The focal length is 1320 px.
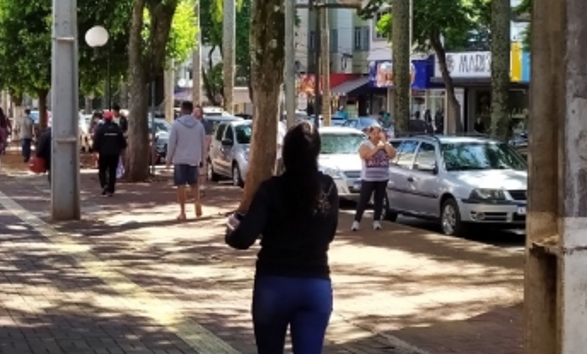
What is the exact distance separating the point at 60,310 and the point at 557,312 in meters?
6.34

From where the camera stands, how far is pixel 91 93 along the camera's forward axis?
5128 cm

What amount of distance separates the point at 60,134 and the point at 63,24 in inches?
59.8

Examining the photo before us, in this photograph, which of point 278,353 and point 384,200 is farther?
point 384,200

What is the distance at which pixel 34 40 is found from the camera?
43.9m

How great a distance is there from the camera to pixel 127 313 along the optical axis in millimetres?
11011

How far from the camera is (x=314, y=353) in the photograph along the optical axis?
6.18 metres

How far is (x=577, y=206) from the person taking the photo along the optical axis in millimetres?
5341

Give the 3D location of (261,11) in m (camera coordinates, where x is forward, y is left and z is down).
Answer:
(18.50, 0.44, -2.32)

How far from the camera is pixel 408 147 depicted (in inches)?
795

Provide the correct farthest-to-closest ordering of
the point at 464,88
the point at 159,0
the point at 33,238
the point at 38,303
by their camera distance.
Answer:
1. the point at 464,88
2. the point at 159,0
3. the point at 33,238
4. the point at 38,303

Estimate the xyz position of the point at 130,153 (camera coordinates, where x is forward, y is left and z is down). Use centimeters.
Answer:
(2982, 366, -54)

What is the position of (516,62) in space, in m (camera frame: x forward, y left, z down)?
(52.11, -8.87, -4.56)

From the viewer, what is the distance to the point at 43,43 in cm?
4390

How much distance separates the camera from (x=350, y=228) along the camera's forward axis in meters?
19.1

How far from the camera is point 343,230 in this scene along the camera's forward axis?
1880 centimetres

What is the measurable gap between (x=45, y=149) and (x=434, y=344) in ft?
60.6

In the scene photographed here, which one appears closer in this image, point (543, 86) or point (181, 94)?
point (543, 86)

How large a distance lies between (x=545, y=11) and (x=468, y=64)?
49375mm

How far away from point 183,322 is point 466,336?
2262 mm

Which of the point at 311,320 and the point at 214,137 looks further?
the point at 214,137

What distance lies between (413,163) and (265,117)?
246 centimetres

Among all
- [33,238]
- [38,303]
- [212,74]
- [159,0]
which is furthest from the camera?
[212,74]
